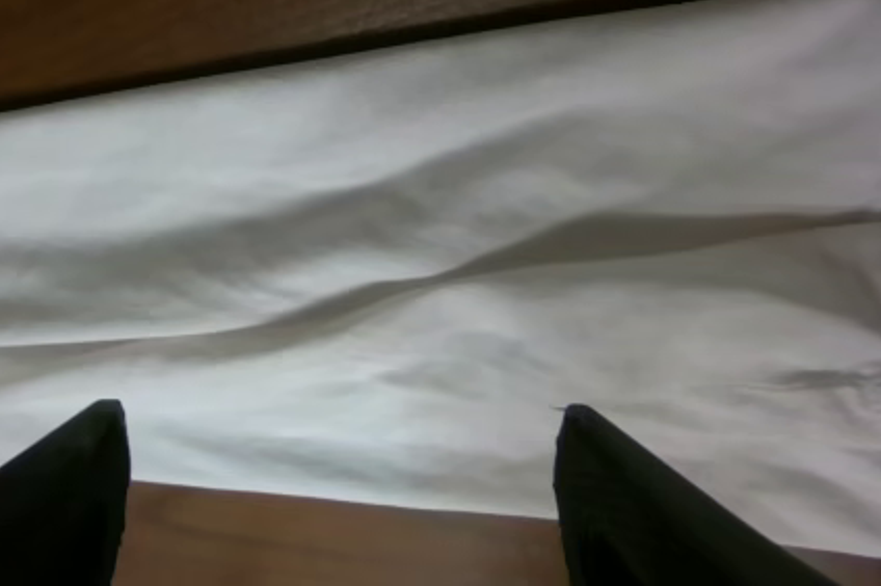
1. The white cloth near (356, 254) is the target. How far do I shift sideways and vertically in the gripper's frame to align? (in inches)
0.1 in right, 0.8 in down
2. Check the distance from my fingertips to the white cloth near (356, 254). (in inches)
About 3.9 in
